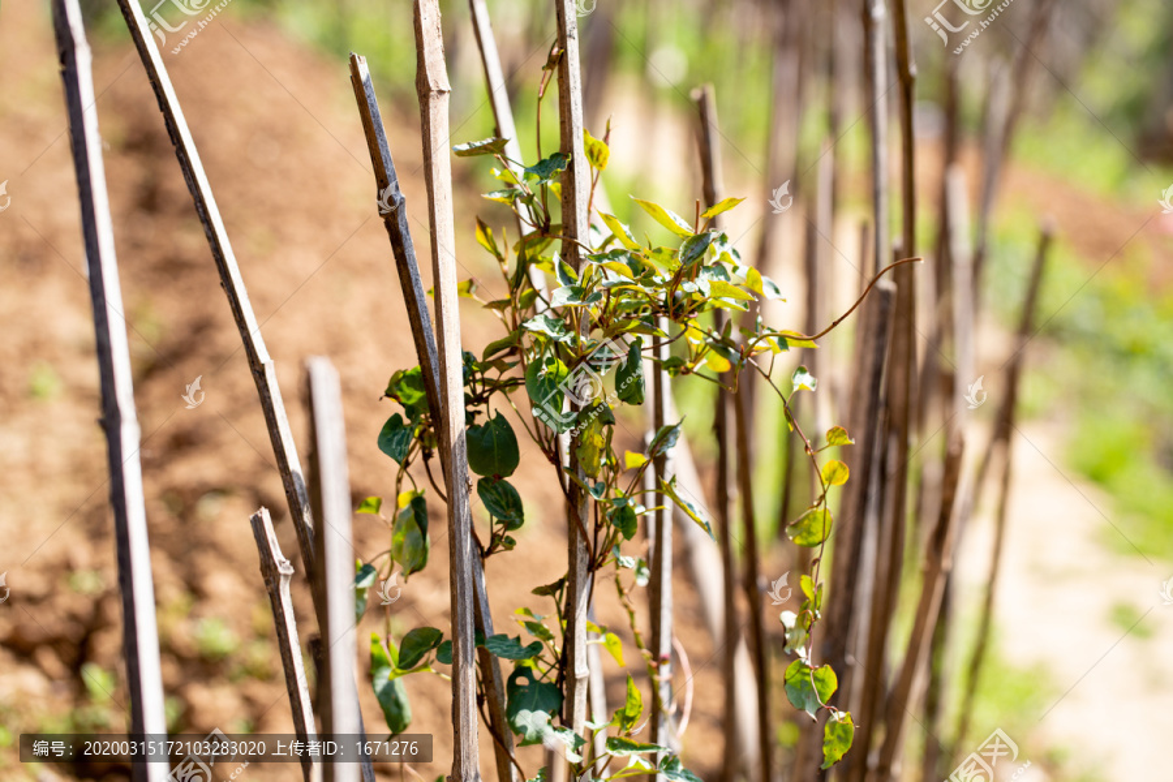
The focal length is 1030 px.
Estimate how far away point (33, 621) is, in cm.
130.9
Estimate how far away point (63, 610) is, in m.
1.340
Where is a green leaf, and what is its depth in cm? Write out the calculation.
Pixel: (389, 688)
Edge pixels: (370, 634), (402, 731)
Size in pixels = √((402 - 370)² + (731 - 634)²) = 102 px
True size ≈ 6.1 cm
Distance = focal length × true size / size in pixels = 1030 × 6.1 / 102 = 61.6 cm
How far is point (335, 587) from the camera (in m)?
0.436
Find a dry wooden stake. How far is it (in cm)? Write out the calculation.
Pixel: (1005, 485)
Edge pixels: (950, 759), (1048, 223)
Size in pixels = √((1048 - 950)² + (759 - 223)²) = 545 px
True size ≈ 56.3 cm
Distance = focal length × true size / size in pixels = 1030 × 56.3 / 545 = 106.4 cm
